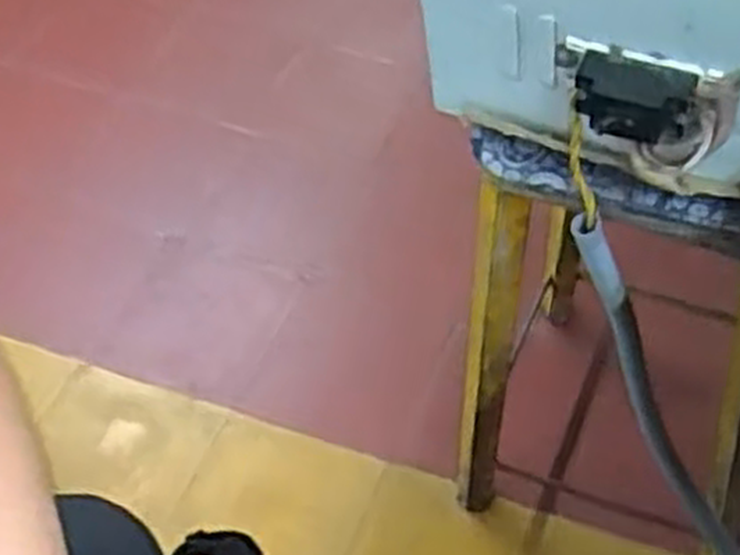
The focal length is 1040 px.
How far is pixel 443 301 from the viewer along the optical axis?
1.360m

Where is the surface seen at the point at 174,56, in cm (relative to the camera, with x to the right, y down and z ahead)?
(-28.7, -33.4, 165.4)

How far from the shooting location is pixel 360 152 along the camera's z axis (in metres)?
1.509

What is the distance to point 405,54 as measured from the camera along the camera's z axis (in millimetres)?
1569

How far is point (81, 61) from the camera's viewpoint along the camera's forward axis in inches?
64.13

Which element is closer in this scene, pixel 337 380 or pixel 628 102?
pixel 628 102

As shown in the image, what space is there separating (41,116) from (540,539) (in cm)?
97.1

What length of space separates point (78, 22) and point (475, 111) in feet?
4.021

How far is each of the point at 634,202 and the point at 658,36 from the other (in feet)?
0.412

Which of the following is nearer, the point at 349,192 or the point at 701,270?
the point at 701,270

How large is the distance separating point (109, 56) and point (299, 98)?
335 millimetres

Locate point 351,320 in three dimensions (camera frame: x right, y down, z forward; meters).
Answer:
(-0.021, 0.054, 1.339)

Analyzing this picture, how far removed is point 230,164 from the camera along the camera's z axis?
149.0 centimetres

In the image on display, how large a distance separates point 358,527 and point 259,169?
1.812ft

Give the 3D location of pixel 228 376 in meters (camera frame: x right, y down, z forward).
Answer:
(-0.163, 0.118, 1.301)

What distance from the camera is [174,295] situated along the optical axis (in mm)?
1382

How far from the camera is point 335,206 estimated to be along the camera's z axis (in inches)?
57.04

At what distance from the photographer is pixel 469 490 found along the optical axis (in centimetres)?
109.0

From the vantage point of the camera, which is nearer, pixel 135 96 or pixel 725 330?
pixel 725 330

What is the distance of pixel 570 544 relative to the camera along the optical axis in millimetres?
1115

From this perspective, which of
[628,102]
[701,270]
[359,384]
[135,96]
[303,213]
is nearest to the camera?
[628,102]

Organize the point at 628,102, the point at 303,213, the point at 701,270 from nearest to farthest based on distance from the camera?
the point at 628,102, the point at 701,270, the point at 303,213

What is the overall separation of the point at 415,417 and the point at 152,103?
0.635m
